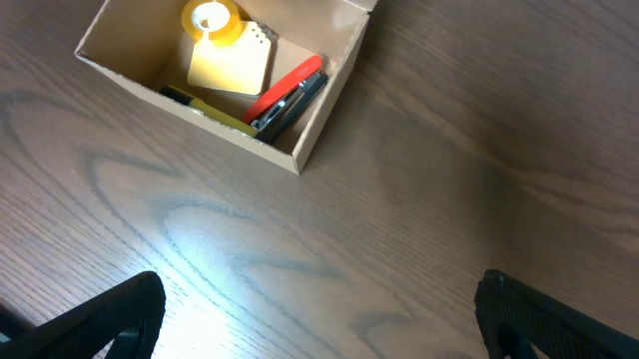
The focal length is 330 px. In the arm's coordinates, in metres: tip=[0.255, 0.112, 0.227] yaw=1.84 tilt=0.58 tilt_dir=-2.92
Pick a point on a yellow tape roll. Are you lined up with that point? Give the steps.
Yellow tape roll: at (212, 21)
Going straight down, the gripper lands at: (310, 248)
Gap right in the picture ≈ -0.105 m
Gap up in the picture ≈ 0.230 m
Picture right, in the arm's axes = (cos(yaw), sin(yaw)) = (cos(1.84), sin(1.84)) = (-0.266, 0.964)
Picture up, in the arm's axes = (-sin(yaw), cos(yaw)) = (-0.964, -0.266)
Move = gap right × picture right + gap up × picture up = -0.105 × (-0.266, 0.964) + 0.230 × (-0.964, -0.266) = (-0.194, -0.162) m
Goal = tip + move = (0.255, 0.112) + (-0.194, -0.162) = (0.061, -0.050) m
Distance to move = √((-0.194)² + (-0.162)²) = 0.253 m
Lined up (within 0.02 m)? 0.253 ≥ 0.02, so no
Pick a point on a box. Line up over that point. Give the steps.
Box: at (134, 45)
Going straight down, the gripper lands at: (310, 248)
Gap right in the picture ≈ -0.165 m
Gap up in the picture ≈ 0.185 m
Picture right, in the arm's axes = (cos(yaw), sin(yaw)) = (cos(1.84), sin(1.84)) = (-0.266, 0.964)
Picture up, in the arm's axes = (-sin(yaw), cos(yaw)) = (-0.964, -0.266)
Move = gap right × picture right + gap up × picture up = -0.165 × (-0.266, 0.964) + 0.185 × (-0.964, -0.266) = (-0.134, -0.208) m
Goal = tip + move = (0.255, 0.112) + (-0.134, -0.208) = (0.121, -0.096) m
Distance to move = √((-0.134)² + (-0.208)²) = 0.247 m
Lined up to begin with (within 0.02 m)? 0.247 ≥ 0.02, so no
